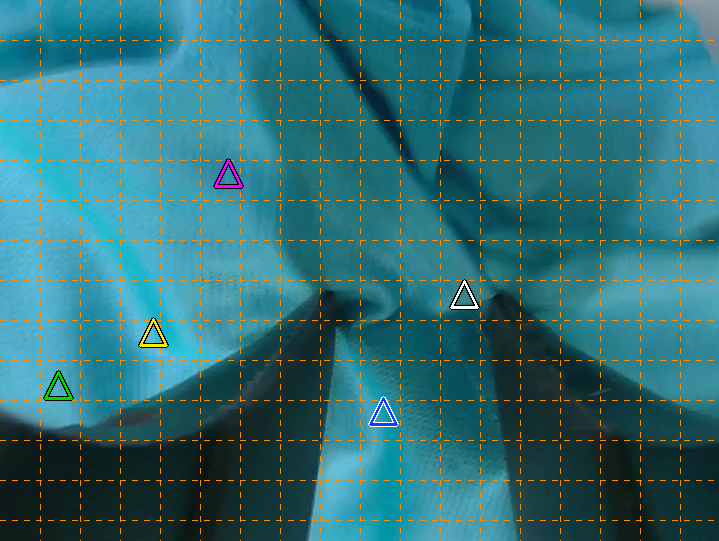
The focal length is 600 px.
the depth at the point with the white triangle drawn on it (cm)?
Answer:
13.8 cm
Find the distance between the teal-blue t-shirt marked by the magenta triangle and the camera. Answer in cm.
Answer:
12.3 cm
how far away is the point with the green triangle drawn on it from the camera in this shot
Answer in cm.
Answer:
14.8 cm
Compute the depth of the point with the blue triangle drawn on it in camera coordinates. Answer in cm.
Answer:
15.7 cm
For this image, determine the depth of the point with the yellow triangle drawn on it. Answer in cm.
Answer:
15.1 cm
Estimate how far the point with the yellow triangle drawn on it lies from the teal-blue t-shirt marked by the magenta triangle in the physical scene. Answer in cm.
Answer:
5.0 cm
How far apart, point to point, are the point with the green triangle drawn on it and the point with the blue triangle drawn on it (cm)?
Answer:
7.8 cm
